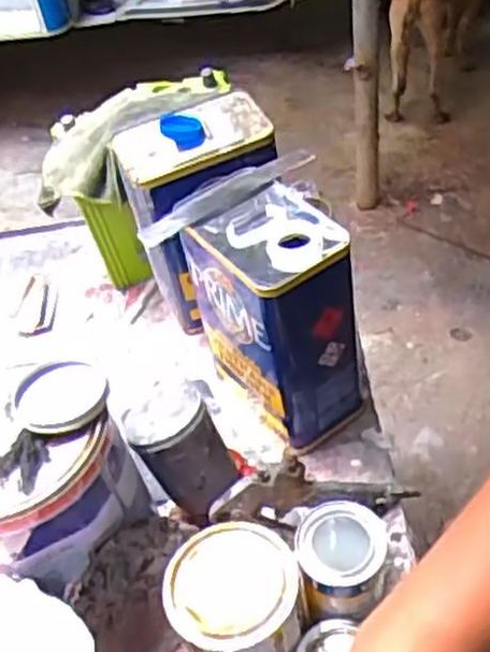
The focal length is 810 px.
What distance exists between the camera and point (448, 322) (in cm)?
195.9

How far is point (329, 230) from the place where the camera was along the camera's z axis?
0.75 m

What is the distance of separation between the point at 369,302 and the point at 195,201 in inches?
51.69

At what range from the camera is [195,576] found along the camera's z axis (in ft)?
2.15

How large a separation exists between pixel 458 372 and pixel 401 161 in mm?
886

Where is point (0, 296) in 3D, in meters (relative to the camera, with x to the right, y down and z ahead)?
(-0.336, -0.040, 1.133)

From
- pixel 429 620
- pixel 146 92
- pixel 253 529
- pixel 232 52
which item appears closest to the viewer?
pixel 429 620

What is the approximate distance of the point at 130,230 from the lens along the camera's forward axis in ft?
3.39

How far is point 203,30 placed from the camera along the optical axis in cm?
261.3

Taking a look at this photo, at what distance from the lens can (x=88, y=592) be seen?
68.2 centimetres

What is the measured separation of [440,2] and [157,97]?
69.39 inches

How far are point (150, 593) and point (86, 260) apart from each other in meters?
0.54

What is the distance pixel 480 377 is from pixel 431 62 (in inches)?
49.76

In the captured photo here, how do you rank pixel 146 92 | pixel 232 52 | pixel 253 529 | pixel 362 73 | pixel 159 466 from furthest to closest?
pixel 232 52 > pixel 362 73 > pixel 146 92 > pixel 159 466 > pixel 253 529

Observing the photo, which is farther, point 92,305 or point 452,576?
point 92,305

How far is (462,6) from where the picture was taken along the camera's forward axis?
258.2 cm

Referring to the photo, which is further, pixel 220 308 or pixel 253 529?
pixel 220 308

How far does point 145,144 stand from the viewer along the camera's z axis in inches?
35.36

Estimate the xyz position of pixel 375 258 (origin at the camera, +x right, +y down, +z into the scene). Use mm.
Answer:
(352, -182, 2163)

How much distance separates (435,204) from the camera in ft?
7.66

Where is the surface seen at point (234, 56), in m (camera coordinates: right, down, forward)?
(-0.034, -0.934, 2.793)

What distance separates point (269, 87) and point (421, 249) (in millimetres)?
991
